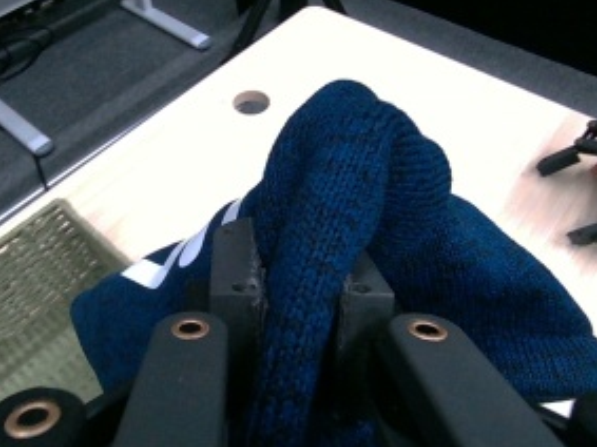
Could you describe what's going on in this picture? A black gripper is pinching a dark blue knitted item with white markings and holding it in a fold above a table. A woven basket is at the left, and part of another black device shows at the right edge. Grey flooring and metal legs are visible in the background.
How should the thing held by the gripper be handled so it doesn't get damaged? Grip gently, without snagging the yarn.
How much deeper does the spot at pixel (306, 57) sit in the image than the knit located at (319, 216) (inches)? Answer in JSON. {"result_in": 23.4}
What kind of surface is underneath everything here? It's a pale, wood-look tabletop with a round hole in it.
